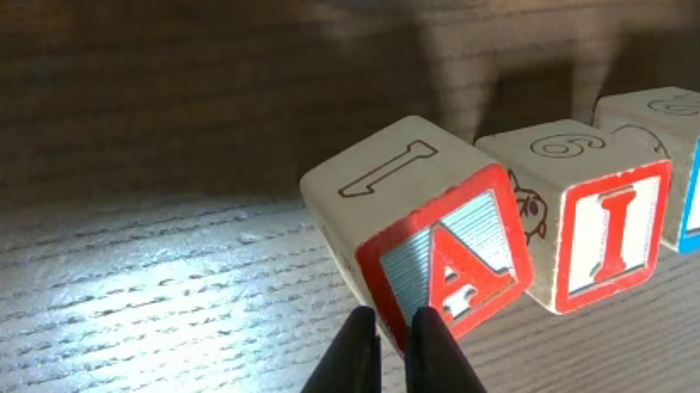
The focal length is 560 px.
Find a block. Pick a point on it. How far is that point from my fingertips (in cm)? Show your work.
Where the fingertips would meet: pixel (383, 339), depth ≈ 9.5 cm
Block: pixel (409, 196), depth ≈ 9.1 cm
Ahead = object depth - fingertip depth = 9.1 - 9.5 = -0.4 cm
Right of the fingertips ≈ 0.4 cm
Down from the fingertips ≈ -2.5 cm
Straight-line distance = √(ahead² + right² + down²) = √((-0.4)² + 0.4² + (-2.5)²) = 2.6 cm
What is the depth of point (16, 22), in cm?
8.2
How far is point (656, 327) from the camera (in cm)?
18.8
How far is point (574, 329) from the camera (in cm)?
16.7
